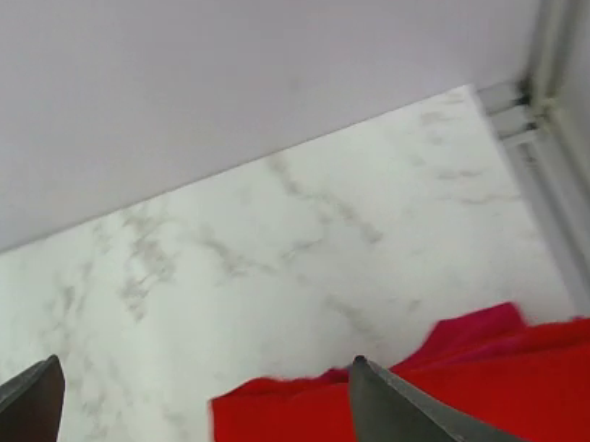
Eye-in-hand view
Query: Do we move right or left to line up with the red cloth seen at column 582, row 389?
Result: right
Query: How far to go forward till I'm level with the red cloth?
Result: approx. 5.7 centimeters
